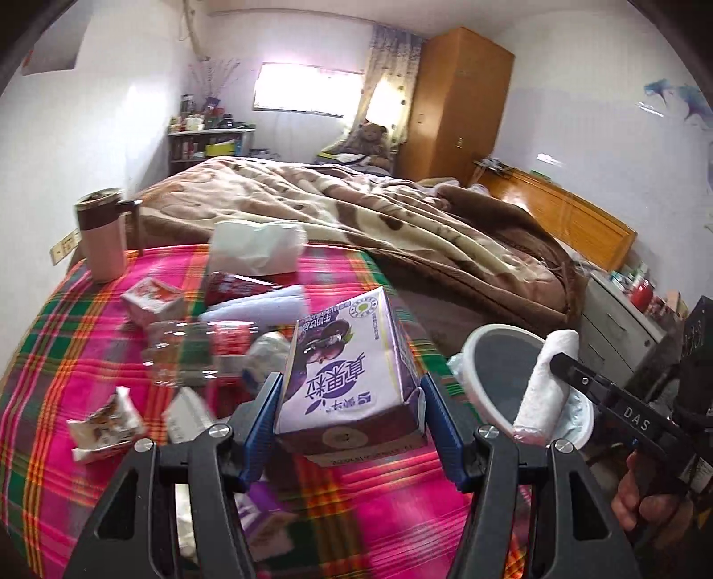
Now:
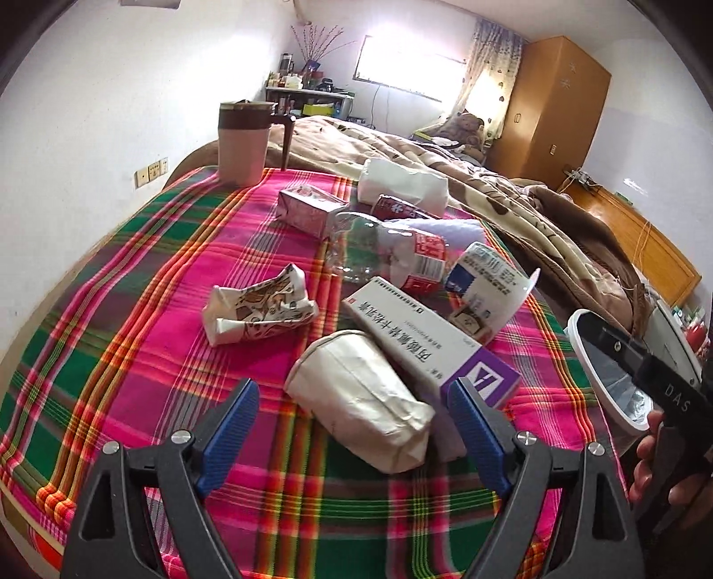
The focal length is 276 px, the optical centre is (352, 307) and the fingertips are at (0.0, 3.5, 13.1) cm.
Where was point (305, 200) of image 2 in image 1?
[139, 303]
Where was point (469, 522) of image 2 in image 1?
out of view
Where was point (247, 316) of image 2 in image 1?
[99, 437]
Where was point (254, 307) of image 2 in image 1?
[103, 428]
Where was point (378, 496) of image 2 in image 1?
out of view
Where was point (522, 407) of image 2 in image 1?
[367, 493]
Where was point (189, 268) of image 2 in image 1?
[65, 390]
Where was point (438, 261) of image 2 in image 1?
[242, 357]
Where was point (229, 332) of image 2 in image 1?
[83, 459]
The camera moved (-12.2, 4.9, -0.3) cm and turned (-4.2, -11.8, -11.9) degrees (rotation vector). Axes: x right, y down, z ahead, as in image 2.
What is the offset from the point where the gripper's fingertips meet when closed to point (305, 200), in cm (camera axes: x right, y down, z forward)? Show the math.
Same point in image 1: (139, 303)
Lens distortion: too large to triangulate
Estimated depth ≈ 27.8 cm
Right of the camera ≈ -5.1 cm
Down from the camera ≈ -11.5 cm
Offset = (right, down, depth) - fingertips = (-5.1, -11.5, 27.8) - (0.0, 3.5, 13.1) = (-5.1, -15.0, 14.7) cm
Would the fingertips close on that exact spot? no
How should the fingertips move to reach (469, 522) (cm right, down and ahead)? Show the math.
Same point in image 1: out of view, so can't triangulate
Estimated depth ≈ 11.6 cm
Right of the camera ≈ 7.0 cm
Down from the camera ≈ 12.9 cm
Offset = (right, down, depth) - fingertips = (7.0, 12.9, 11.6) - (0.0, 3.5, 13.1) = (7.0, 9.4, -1.5) cm
Would the fingertips close on that exact spot? no
